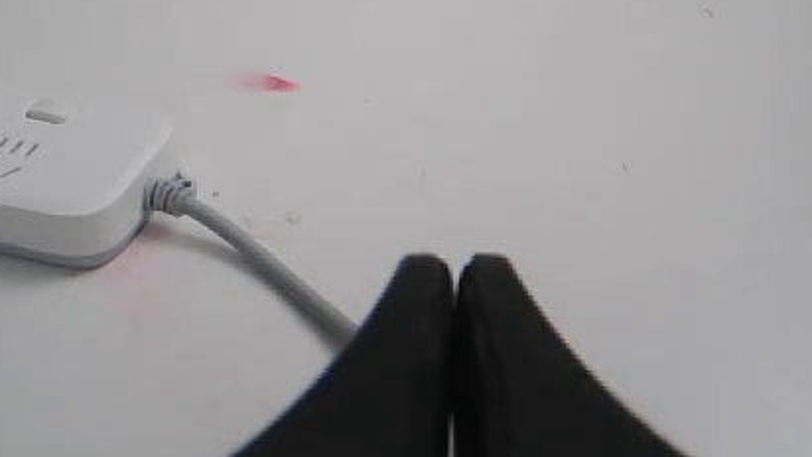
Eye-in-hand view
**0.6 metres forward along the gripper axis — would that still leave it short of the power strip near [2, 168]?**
nope

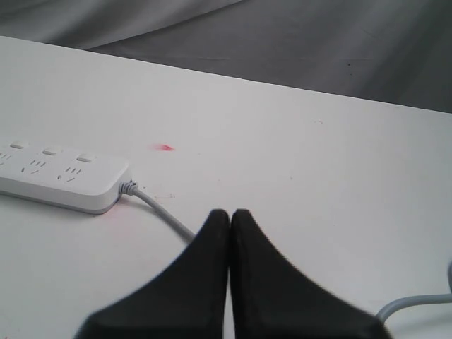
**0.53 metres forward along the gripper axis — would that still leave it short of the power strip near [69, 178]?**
nope

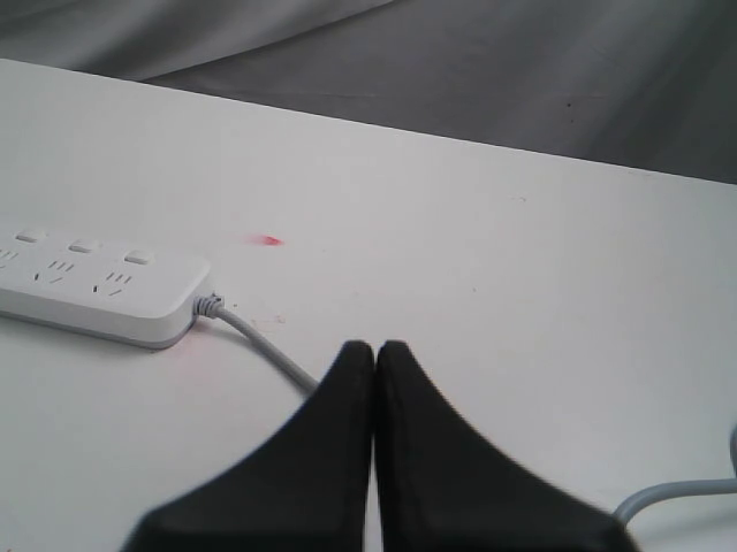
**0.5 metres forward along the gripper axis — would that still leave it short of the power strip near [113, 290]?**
nope

